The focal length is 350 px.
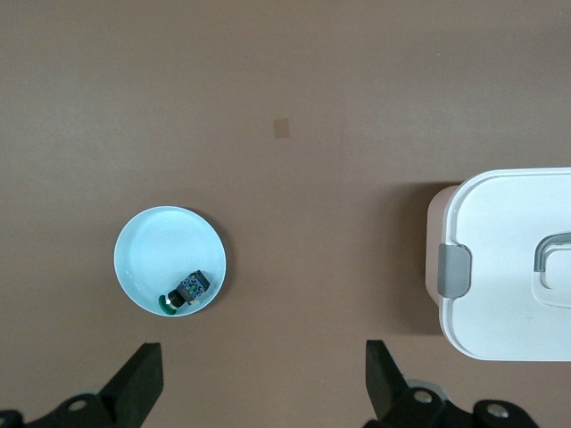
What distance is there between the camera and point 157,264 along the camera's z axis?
1.901 ft

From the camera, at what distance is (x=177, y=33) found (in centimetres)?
53.4

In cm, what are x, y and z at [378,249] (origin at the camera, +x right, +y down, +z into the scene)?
(14.7, 5.1, 56.2)

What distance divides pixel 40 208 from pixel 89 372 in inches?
11.84

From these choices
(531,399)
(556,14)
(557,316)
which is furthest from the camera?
(531,399)

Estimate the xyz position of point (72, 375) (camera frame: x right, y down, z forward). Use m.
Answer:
(-0.386, 0.283, 0.613)

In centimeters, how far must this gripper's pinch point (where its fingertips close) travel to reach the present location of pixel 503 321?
37.6

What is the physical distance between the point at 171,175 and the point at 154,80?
151 millimetres

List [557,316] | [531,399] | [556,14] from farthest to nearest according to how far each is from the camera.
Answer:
1. [531,399]
2. [556,14]
3. [557,316]

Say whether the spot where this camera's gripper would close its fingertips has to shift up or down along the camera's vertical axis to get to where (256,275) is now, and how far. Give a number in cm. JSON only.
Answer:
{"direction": "down", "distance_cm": 3.3}

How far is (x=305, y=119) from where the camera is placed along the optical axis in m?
0.54

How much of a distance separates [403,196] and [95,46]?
544 millimetres

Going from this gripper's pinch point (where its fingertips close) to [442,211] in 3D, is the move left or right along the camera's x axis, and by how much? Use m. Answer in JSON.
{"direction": "right", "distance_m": 0.201}

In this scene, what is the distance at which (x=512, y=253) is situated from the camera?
0.41m

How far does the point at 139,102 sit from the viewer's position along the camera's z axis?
550mm

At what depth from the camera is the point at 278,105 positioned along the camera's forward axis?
0.54m

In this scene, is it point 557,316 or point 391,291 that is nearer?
point 557,316

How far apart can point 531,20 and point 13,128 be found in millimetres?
828

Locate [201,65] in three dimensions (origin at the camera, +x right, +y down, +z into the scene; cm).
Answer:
(-13.6, -23.9, 53.9)

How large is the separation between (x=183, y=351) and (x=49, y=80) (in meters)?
0.50

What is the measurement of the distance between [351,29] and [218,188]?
320 millimetres

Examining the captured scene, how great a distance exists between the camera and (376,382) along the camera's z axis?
0.13 metres

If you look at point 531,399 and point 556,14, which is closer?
point 556,14

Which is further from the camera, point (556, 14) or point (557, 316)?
point (556, 14)

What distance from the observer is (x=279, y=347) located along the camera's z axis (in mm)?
590

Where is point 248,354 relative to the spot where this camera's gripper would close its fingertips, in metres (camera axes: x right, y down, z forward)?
(-0.058, 0.173, 0.430)

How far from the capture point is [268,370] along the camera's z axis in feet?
1.96
